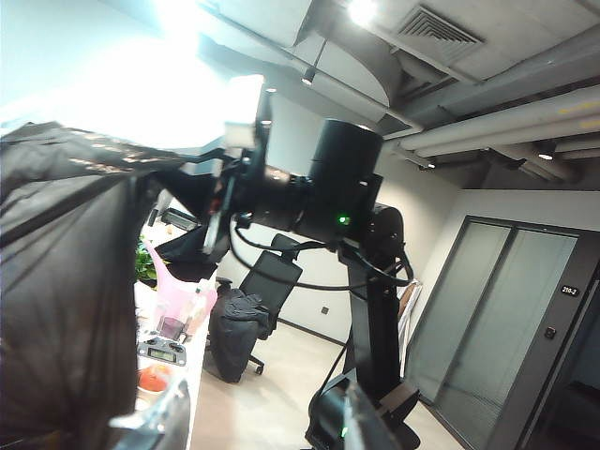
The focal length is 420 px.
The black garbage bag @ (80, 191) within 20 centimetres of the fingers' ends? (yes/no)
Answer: no
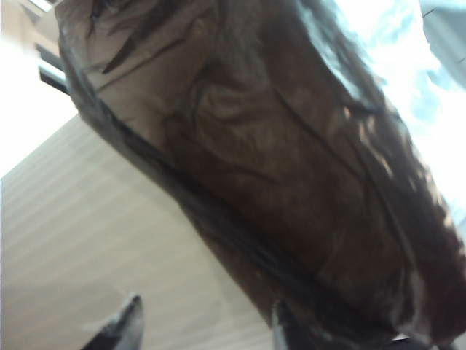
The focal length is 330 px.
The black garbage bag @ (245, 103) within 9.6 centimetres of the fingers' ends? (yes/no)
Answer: yes
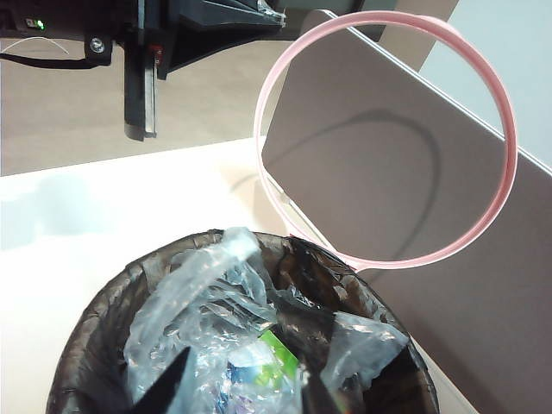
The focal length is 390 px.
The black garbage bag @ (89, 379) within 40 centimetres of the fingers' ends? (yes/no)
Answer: yes
